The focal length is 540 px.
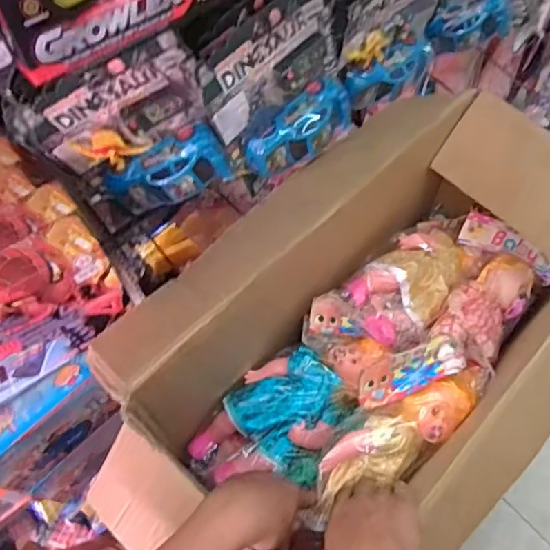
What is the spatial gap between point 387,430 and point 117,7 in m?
0.498

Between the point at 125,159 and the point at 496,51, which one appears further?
the point at 496,51

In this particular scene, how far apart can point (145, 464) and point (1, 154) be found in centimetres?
39.7

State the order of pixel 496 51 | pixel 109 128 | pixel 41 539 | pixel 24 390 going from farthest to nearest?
pixel 496 51 > pixel 41 539 > pixel 24 390 > pixel 109 128

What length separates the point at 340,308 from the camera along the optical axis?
31.64 inches

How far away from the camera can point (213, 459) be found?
75.4 cm

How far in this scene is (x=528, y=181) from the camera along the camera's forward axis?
0.764 metres

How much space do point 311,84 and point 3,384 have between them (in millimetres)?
545

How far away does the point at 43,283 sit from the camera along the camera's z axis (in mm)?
604

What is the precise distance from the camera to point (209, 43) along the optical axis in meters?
0.635

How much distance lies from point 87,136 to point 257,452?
449mm

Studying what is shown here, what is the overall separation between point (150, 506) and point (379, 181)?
47.4 cm

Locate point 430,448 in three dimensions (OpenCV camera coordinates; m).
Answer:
(0.191, 0.214, 0.646)

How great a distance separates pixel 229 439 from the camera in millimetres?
777

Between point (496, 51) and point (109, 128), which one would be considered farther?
point (496, 51)

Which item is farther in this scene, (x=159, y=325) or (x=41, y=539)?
(x=41, y=539)

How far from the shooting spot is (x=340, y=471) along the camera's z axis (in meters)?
0.622

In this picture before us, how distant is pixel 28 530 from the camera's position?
1.236 meters

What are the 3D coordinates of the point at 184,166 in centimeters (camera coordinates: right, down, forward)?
(-10.9, -13.1, 68.6)

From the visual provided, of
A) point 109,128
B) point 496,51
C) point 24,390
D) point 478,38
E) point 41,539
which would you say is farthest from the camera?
point 496,51

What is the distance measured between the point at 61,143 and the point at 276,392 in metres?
0.415

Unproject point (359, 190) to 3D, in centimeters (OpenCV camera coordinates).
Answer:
(10.8, -10.6, 68.8)

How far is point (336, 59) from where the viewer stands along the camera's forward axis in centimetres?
73.2
